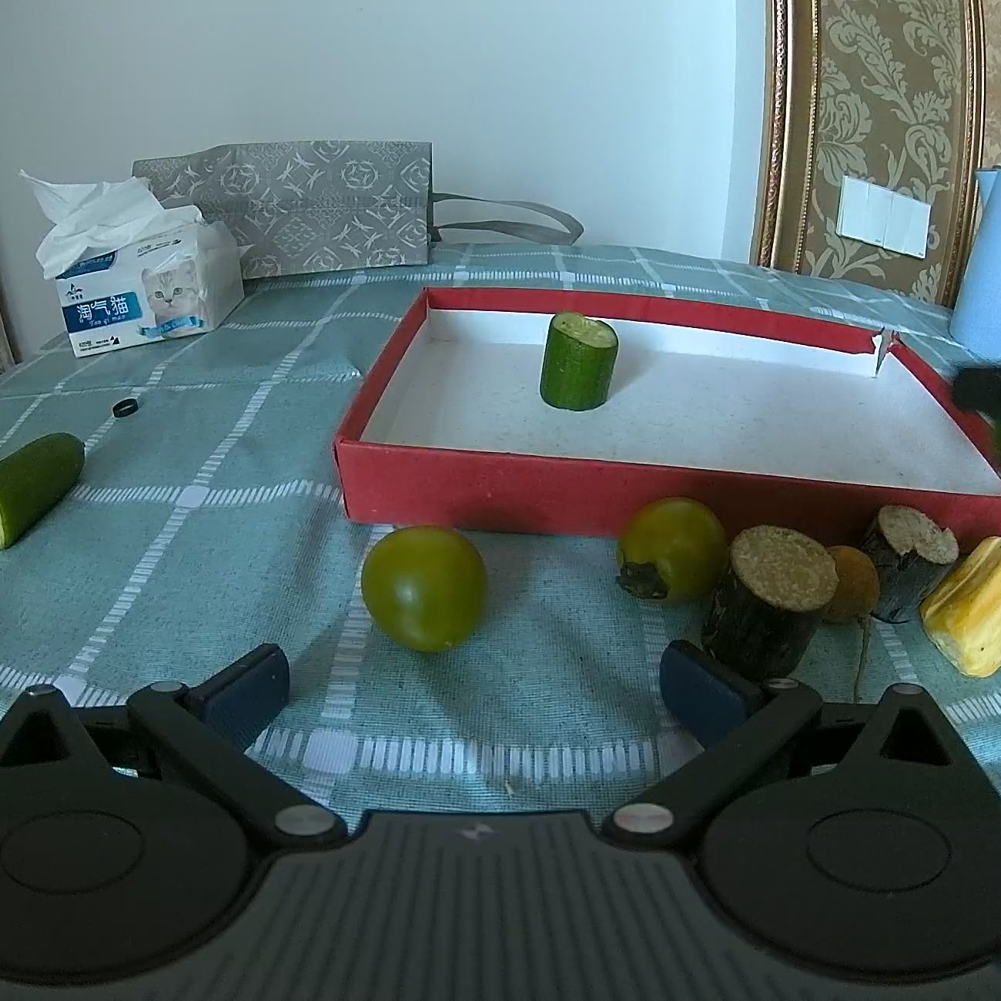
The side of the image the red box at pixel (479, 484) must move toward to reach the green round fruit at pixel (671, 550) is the right.
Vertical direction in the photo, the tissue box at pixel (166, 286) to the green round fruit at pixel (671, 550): down.
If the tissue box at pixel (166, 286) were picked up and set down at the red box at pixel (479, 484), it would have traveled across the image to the right.
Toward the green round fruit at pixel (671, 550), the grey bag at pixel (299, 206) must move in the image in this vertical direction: down.
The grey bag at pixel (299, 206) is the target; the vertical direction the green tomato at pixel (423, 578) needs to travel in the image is up.
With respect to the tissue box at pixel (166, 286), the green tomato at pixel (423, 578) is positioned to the right in the frame.
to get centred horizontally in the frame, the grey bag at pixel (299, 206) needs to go right.
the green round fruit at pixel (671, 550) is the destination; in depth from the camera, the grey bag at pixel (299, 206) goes closer
